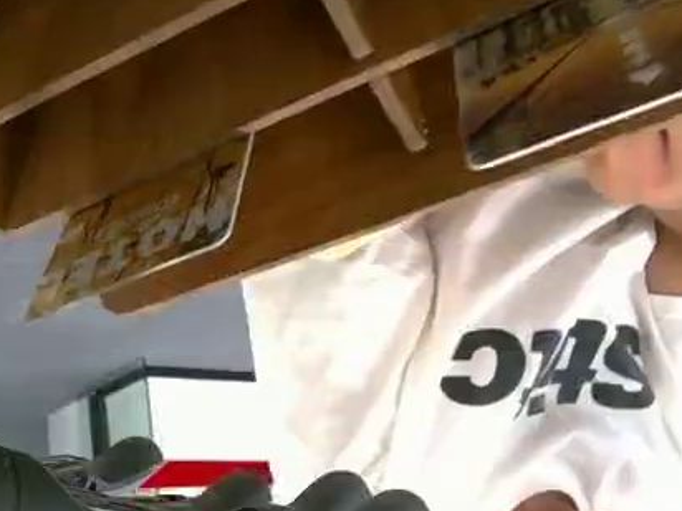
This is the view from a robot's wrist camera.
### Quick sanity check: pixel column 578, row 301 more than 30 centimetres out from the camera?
yes

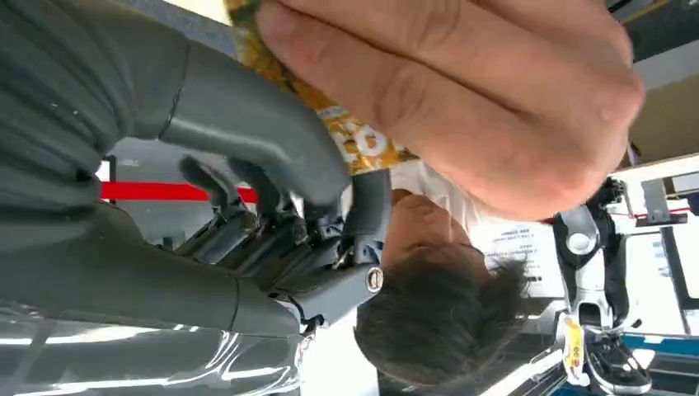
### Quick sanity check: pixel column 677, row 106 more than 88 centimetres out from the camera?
yes

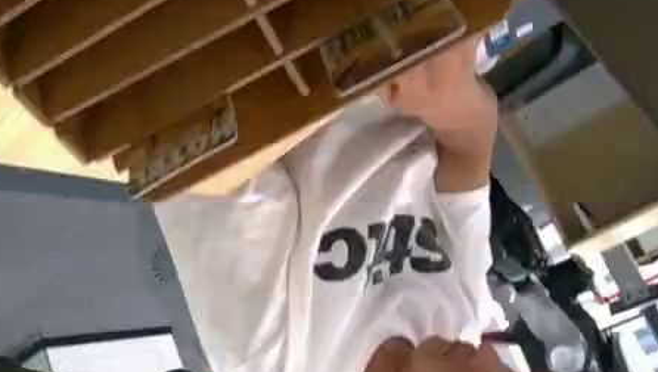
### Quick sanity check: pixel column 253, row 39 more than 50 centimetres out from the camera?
no

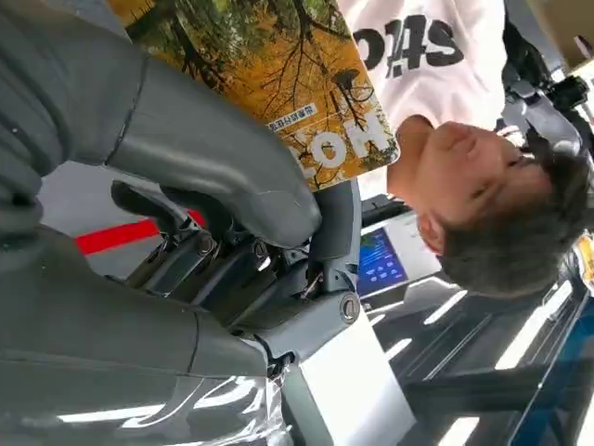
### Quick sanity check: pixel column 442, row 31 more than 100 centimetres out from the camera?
no

